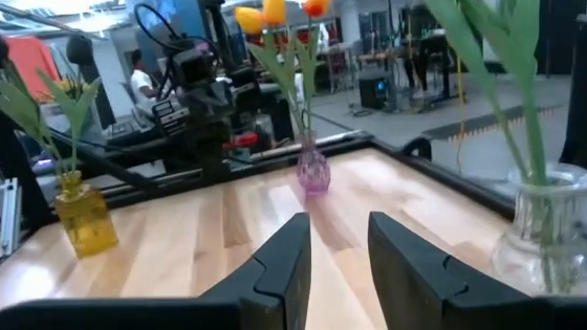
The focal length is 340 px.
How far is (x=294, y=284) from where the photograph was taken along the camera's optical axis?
6.5 centimetres

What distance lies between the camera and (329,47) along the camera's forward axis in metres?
5.76

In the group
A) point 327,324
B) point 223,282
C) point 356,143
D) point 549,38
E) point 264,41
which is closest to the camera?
point 223,282

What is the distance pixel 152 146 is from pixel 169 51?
0.48 meters

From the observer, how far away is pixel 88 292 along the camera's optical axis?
43.7cm

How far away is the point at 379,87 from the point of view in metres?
5.23

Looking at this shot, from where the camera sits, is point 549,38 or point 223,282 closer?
point 223,282

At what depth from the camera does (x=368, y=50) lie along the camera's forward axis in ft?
17.91

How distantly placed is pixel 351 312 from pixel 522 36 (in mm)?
268

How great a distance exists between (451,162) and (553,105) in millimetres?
2002

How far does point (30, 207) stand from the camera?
687 millimetres

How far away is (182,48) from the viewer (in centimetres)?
59.4

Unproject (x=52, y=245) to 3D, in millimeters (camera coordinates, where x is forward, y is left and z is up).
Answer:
(602, 421, -141)

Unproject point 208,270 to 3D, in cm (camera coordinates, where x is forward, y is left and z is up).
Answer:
(43.4, 10.9, -13.5)

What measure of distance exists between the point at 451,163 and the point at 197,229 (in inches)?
106.78

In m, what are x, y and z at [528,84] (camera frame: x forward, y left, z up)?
(0.230, -0.166, 0.057)

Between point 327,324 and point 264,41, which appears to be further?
point 264,41

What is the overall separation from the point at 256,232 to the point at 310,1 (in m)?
0.33

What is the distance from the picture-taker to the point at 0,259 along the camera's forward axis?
58.7 centimetres

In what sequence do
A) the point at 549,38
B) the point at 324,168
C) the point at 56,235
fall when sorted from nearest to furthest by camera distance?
the point at 324,168
the point at 56,235
the point at 549,38

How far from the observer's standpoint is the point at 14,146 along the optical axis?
65.1 centimetres

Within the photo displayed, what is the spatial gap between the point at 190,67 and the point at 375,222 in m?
0.55

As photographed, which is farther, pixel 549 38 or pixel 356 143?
pixel 549 38
